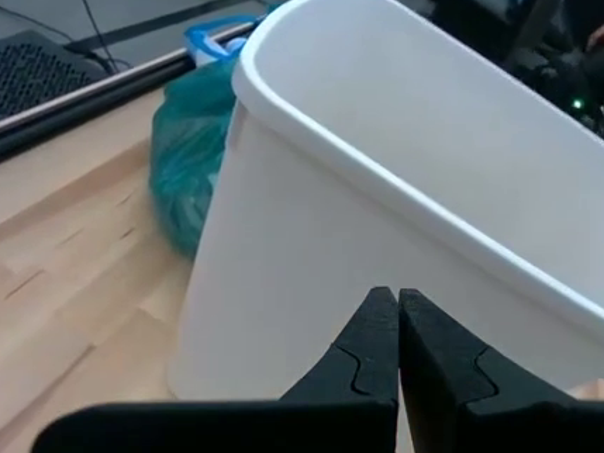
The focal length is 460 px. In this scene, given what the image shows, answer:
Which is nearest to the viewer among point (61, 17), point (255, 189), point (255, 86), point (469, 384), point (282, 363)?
point (469, 384)

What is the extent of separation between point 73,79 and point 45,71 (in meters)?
0.047

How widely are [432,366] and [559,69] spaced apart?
53.5cm

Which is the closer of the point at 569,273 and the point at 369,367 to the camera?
the point at 369,367

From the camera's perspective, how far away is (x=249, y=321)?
263 millimetres

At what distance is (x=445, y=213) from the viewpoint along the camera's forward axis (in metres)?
0.167

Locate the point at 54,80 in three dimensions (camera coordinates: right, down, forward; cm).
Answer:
(-45.7, -27.2, 91.0)

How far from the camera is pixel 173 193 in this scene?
40.1 centimetres

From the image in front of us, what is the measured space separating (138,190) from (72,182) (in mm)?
58

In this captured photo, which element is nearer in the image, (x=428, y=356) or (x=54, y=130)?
(x=428, y=356)

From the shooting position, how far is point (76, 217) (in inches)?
17.29

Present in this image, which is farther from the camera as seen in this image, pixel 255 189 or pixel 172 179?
pixel 172 179

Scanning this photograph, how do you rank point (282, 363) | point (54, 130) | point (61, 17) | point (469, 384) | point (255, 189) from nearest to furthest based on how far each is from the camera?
1. point (469, 384)
2. point (255, 189)
3. point (282, 363)
4. point (54, 130)
5. point (61, 17)

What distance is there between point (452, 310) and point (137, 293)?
1.000 ft

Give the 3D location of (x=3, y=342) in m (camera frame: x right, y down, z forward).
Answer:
(-0.212, 0.084, 0.352)

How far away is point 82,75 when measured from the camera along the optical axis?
0.949 meters

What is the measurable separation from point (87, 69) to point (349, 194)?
94.9 centimetres

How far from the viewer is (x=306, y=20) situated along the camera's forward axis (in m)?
0.243

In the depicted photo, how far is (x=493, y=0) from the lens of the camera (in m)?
0.977

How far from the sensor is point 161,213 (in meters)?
0.413

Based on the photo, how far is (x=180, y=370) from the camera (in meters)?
0.346

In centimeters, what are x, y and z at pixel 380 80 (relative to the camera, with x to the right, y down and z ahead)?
(5.7, -10.4, 32.2)

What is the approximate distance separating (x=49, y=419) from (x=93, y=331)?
0.070 meters
